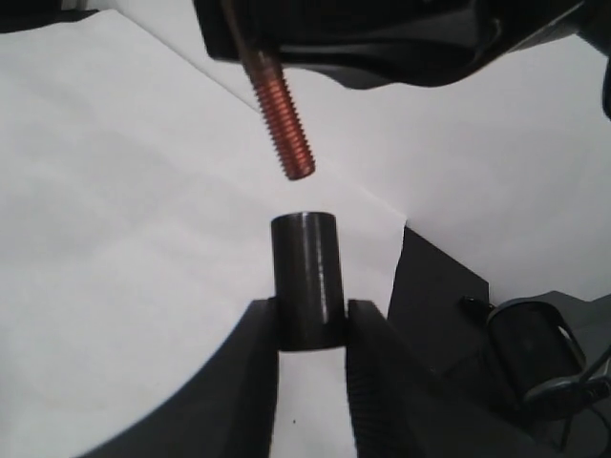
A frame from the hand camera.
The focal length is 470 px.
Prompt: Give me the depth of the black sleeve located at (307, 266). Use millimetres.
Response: 114 mm.

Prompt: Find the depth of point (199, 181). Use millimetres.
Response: 554 mm.

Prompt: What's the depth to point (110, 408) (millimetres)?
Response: 336 mm.

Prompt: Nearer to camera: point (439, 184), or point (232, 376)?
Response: Point (232, 376).

